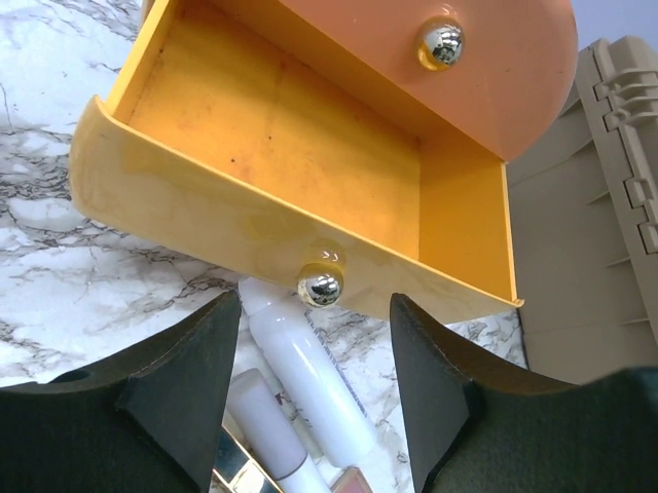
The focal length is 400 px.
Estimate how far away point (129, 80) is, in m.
0.131
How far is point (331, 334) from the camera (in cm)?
35.7
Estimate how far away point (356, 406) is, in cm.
30.2
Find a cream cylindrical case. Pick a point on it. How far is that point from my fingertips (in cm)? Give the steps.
Where the fingertips would meet: pixel (314, 302), depth: about 14.9 cm
Cream cylindrical case: pixel (341, 428), depth: about 29.3 cm
Ahead = object depth - fingertip depth = 29.3 - 14.9 = 14.4 cm
Right of the fingertips: about 1.4 cm
Down from the fingertips: about 11.1 cm
Total distance = sqrt(ahead^2 + right^2 + down^2) = sqrt(14.4^2 + 1.4^2 + 11.1^2) = 18.2 cm
